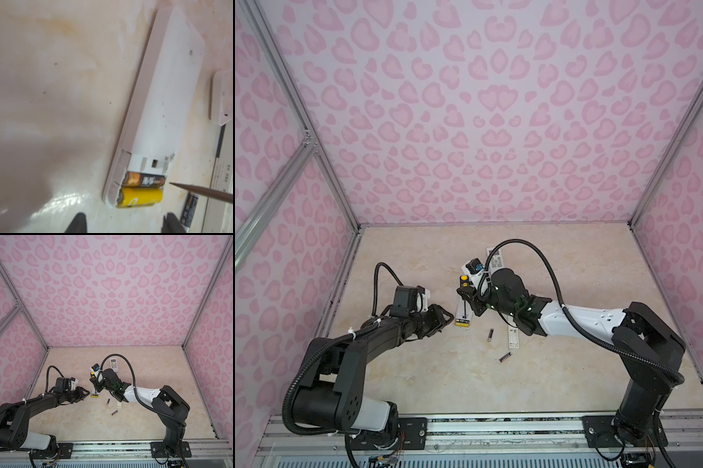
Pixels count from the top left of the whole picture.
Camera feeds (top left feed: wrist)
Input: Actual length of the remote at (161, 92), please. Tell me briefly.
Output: close to 12.3 centimeters
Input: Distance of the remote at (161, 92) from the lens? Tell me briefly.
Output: 12.8 centimeters from the camera.
